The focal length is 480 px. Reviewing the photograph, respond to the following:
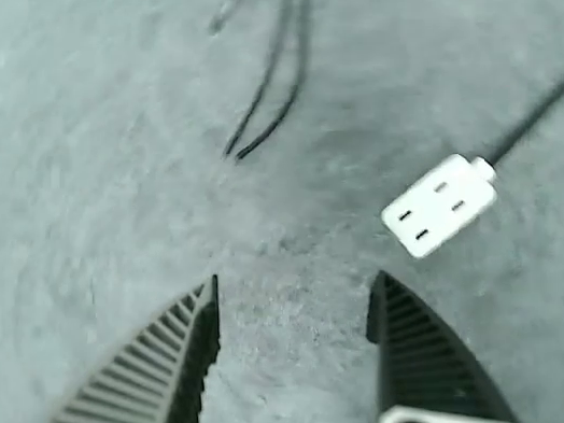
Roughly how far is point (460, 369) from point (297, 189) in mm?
189

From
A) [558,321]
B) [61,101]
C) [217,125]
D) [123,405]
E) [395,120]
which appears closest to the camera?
[123,405]

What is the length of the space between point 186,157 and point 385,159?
117 millimetres

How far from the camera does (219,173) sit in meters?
0.286

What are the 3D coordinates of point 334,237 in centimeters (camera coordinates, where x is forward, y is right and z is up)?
(26.6, 2.8, -1.4)

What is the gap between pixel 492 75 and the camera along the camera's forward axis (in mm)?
261

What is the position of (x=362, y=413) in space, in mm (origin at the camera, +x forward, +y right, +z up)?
(249, 41, -103)

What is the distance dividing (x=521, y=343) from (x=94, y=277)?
23.6 centimetres

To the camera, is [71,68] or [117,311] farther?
[71,68]

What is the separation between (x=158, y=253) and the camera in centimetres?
28.5

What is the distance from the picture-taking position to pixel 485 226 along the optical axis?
0.252 metres

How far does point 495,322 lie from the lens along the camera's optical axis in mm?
244

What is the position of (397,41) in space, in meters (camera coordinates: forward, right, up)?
(0.274, 0.065, 0.095)

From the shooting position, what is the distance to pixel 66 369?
28.6cm

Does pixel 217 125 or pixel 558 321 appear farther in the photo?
pixel 217 125

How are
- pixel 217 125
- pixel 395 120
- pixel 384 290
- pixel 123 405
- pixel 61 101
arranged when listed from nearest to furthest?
pixel 123 405
pixel 384 290
pixel 395 120
pixel 217 125
pixel 61 101

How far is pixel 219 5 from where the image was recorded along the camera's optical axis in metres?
0.302

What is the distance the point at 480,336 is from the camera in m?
0.244

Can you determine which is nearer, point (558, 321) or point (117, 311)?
point (558, 321)

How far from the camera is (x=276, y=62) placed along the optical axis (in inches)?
11.36

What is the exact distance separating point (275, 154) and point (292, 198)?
0.028m

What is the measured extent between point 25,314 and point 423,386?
0.919 feet

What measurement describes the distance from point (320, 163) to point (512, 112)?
0.103m
